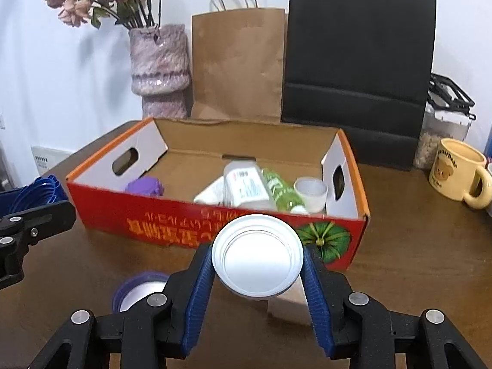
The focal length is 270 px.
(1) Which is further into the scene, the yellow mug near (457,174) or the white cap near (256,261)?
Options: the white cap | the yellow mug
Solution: the yellow mug
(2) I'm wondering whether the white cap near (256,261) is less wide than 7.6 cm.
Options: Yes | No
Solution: Yes
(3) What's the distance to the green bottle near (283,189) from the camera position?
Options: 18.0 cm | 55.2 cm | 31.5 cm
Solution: 31.5 cm
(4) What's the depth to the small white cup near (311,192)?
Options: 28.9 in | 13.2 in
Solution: 13.2 in
